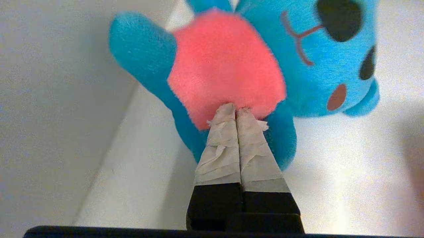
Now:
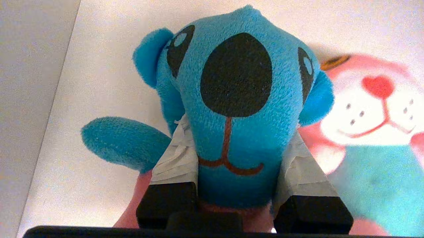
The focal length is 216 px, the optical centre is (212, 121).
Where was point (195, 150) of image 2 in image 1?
moved
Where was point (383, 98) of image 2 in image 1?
out of view
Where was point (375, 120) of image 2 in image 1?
out of view
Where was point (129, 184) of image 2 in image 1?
out of view
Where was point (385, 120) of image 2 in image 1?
out of view
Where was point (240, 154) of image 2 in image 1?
moved
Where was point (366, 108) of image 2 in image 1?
out of view
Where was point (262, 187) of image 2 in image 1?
moved
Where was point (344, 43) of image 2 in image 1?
out of view
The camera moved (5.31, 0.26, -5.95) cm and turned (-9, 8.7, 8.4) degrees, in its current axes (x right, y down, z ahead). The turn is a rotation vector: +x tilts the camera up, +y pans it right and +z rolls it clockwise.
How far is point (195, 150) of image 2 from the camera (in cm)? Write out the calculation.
In image 1: it moved, so can't triangulate
Depth ≈ 9.3 cm
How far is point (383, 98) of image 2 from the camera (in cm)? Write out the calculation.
In image 1: out of view, so can't triangulate
Depth ≈ 18.3 cm
